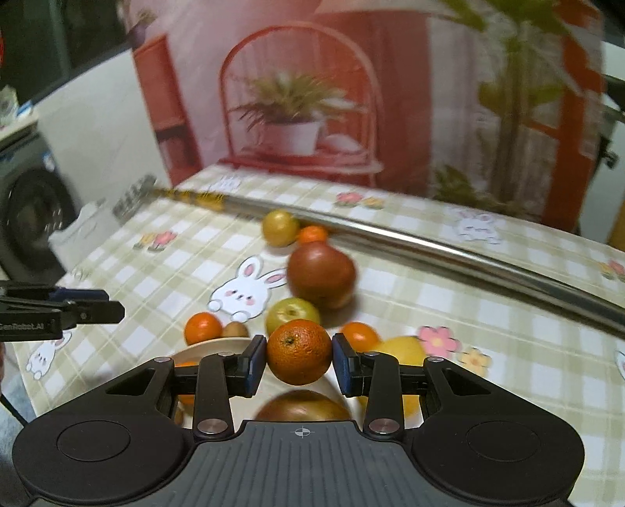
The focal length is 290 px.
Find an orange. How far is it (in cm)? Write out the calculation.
Pixel: (300, 345)
Edges: (297, 319), (300, 385)
Size in pixels = √((300 - 297)² + (385 - 319)²) = 66 px
Physical size ≈ 3.1 cm
Distance = focal length · physical size / size in pixels = 290 · 3.1 / 66 = 13.6 cm
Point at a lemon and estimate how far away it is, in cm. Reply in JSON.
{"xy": [406, 349], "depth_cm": 18.3}
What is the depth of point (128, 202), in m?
0.614
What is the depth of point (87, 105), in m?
0.946
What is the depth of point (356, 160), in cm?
64.0
